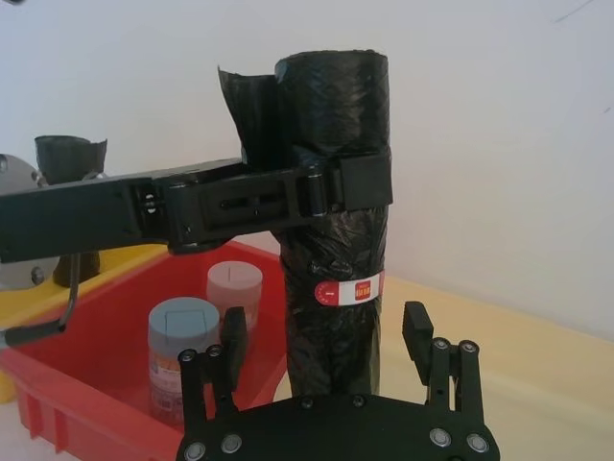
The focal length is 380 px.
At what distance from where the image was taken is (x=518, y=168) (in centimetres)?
38.6

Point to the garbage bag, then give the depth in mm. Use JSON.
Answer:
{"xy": [338, 254], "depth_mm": 130}

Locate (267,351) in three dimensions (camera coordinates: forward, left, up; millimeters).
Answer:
(376, 40, -121)

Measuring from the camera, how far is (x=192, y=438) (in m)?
0.102

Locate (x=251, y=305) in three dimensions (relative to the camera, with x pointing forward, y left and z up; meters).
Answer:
(0.340, 0.050, -0.068)

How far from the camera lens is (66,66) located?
52.6 cm

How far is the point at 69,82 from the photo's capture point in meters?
0.532

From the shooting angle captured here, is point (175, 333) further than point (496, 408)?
No

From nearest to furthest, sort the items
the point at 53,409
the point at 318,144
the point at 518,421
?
the point at 318,144, the point at 53,409, the point at 518,421

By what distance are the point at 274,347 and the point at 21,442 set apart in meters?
0.208

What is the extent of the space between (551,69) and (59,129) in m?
0.644

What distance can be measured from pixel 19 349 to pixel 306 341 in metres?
0.220

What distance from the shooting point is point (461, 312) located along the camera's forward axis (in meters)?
0.390

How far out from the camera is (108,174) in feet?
1.828

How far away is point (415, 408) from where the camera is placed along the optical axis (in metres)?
0.108

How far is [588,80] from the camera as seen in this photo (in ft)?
1.142

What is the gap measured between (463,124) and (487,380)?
26.7cm

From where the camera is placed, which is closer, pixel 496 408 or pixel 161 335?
pixel 161 335
